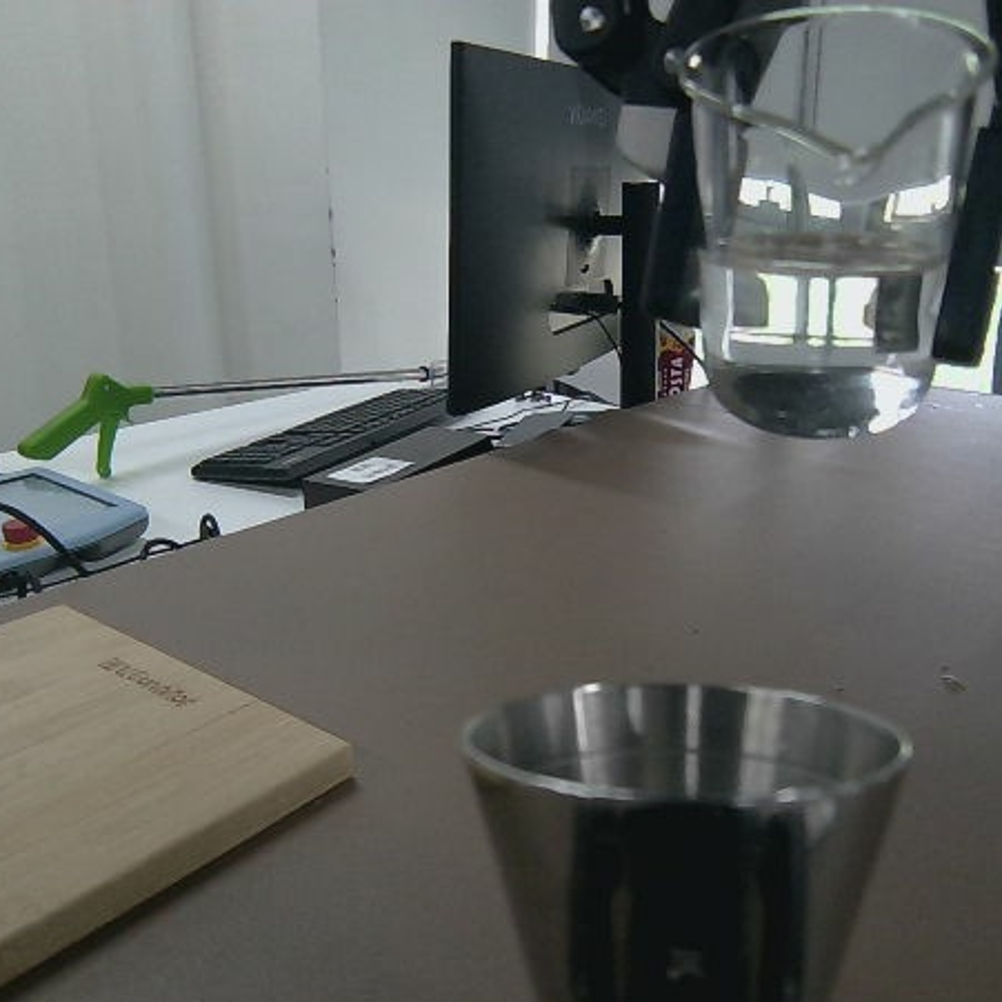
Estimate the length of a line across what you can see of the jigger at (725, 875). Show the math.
True span ≈ 5.4 cm
Edges: (503, 875), (865, 875)
Span in the image = 865 − 503 = 362 px
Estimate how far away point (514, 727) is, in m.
0.18
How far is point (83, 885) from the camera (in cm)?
36.6
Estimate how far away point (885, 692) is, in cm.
54.2
